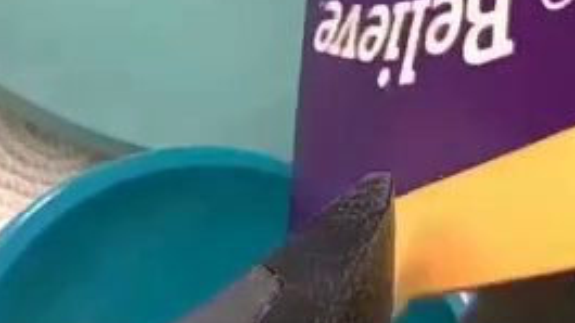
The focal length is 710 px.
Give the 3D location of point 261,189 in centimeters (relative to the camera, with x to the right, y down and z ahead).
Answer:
(-0.7, 0.8, 21.7)

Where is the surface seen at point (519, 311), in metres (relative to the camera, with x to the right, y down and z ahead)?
(0.037, 0.024, 0.109)

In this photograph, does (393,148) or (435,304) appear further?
(435,304)

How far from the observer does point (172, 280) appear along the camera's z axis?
0.745ft

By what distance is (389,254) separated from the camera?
0.316 feet

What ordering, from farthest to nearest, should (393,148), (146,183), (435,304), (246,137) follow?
1. (246,137)
2. (435,304)
3. (146,183)
4. (393,148)

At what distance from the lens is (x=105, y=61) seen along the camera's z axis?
30.2cm

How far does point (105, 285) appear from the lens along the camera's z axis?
0.213m

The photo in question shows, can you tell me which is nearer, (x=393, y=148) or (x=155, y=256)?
(x=393, y=148)

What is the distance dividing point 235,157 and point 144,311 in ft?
0.179

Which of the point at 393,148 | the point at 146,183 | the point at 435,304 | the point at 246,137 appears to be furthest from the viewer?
the point at 246,137

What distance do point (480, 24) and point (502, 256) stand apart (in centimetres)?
4.4

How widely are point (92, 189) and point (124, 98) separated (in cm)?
11.4

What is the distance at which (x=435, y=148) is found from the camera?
0.390 ft

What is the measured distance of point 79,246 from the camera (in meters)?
0.196

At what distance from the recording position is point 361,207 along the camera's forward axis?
0.293ft

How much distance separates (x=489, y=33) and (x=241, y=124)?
20.7cm

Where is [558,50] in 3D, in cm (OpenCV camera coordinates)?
(4.1, -1.6, 10.0)

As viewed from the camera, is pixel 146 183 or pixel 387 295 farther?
pixel 146 183

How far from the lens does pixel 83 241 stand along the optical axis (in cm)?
19.7

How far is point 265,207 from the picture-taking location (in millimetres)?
223

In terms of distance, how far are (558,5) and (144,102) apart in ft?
0.718
